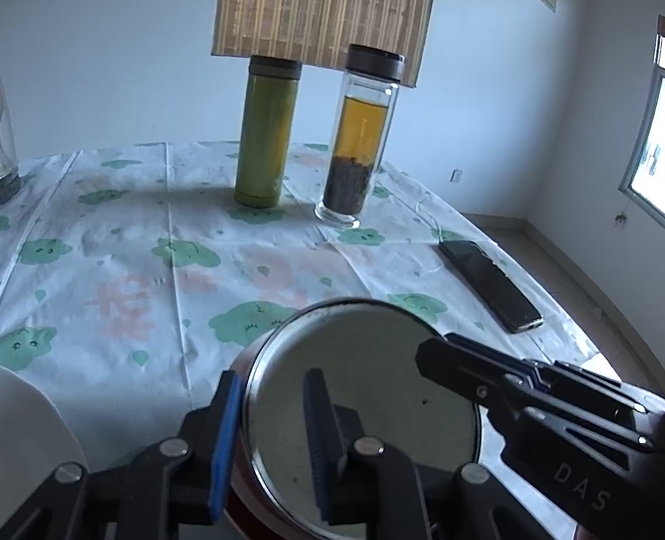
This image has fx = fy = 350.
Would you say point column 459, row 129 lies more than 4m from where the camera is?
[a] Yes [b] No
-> b
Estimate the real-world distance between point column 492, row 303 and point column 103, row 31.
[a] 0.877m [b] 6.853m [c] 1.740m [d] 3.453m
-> c
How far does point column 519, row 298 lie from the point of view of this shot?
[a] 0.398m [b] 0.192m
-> a
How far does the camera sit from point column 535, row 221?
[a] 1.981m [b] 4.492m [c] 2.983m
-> c
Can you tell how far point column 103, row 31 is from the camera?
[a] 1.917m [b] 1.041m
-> b
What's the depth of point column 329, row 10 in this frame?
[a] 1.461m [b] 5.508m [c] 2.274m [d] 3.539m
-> a
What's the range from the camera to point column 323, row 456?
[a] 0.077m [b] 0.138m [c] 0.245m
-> a
